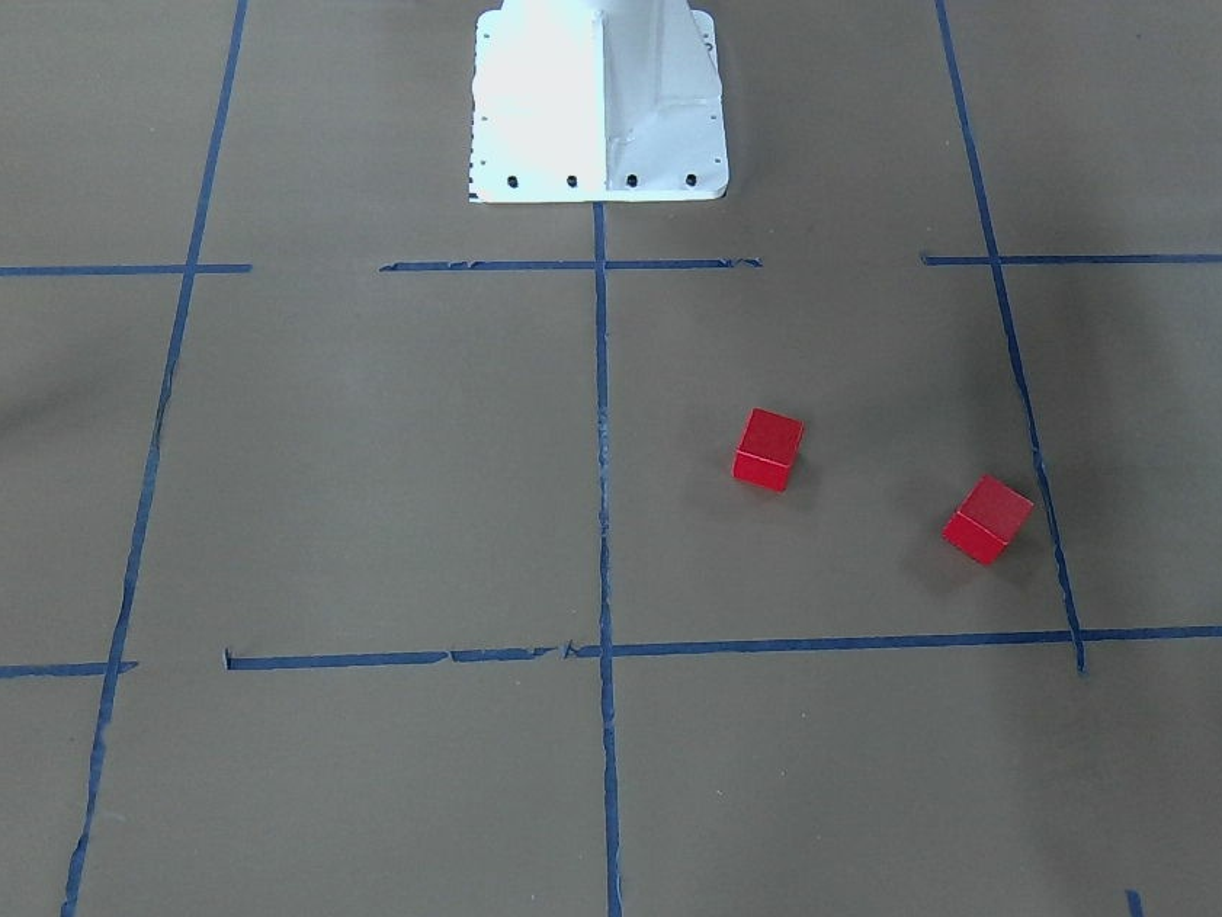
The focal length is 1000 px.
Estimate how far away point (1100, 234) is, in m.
1.04
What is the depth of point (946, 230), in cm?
103.3
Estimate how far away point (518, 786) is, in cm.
78.5
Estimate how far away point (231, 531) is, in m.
0.86
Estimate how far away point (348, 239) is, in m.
1.00
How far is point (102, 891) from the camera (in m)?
0.75
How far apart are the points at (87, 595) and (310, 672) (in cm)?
20.6
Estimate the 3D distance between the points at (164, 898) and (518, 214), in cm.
69.1
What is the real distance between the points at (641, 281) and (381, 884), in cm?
59.5
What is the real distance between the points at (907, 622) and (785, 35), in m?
0.70
